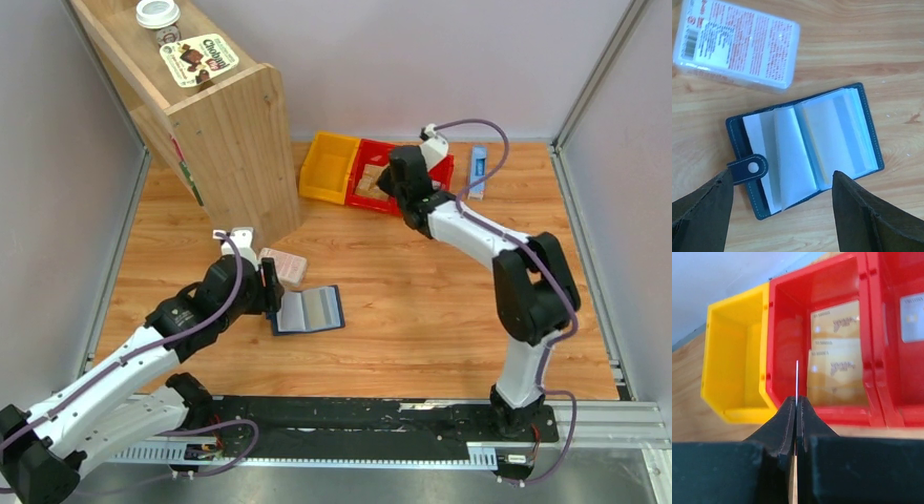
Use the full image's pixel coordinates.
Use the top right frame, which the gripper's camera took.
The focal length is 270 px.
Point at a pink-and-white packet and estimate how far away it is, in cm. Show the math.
Pixel: (736, 42)
Opposite edges: (678, 29), (796, 56)
Apparent size = √((796 − 678)² + (56 − 29)²) = 121 px
Real size ≈ 10.9 cm
Distance from the camera = focal length × real size / apparent size = 270 × 10.9 / 121 = 24.3 cm
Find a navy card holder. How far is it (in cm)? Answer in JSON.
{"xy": [808, 148], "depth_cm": 27.8}
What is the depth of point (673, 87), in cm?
26.0
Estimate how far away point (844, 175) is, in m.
0.133
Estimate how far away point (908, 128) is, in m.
0.322
